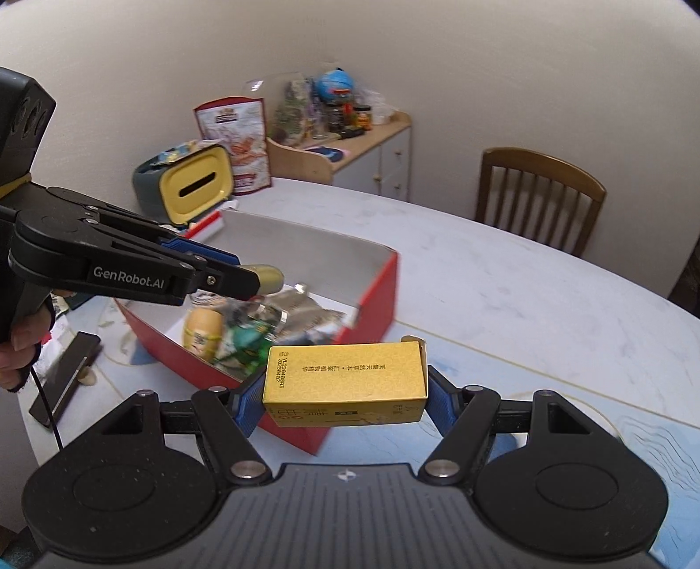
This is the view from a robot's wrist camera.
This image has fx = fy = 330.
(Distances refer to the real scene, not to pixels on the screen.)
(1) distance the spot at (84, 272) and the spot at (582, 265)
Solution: ~66.7 centimetres
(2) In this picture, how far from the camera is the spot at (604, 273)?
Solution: ~48.2 centimetres
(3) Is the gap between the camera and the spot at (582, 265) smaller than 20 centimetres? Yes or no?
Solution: no
